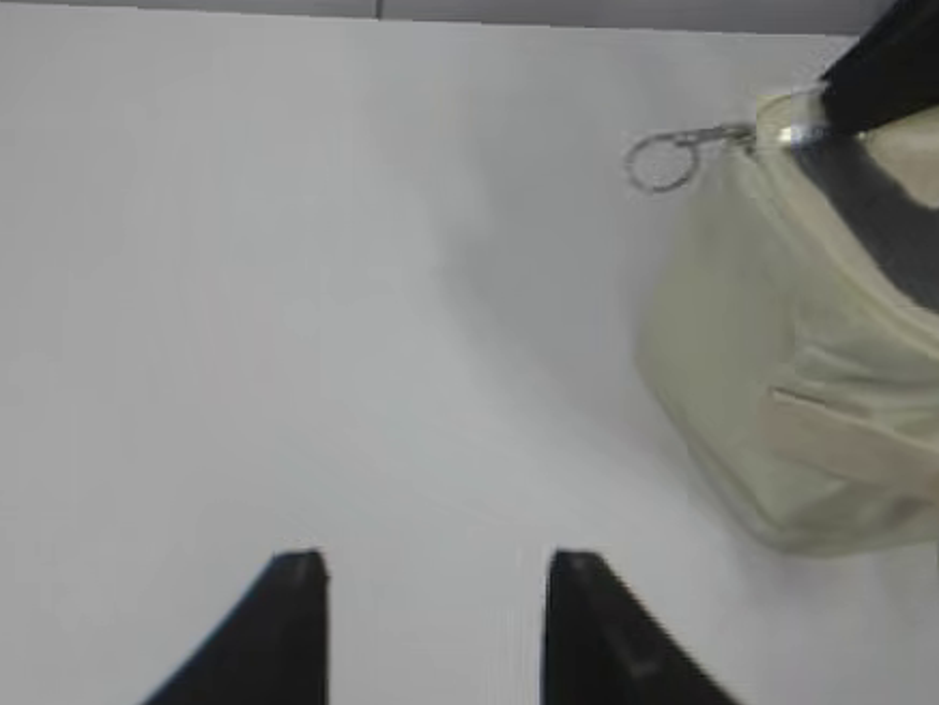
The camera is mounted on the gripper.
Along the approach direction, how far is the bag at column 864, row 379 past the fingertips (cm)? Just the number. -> 23.7
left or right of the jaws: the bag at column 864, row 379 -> right
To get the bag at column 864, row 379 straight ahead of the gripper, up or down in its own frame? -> down
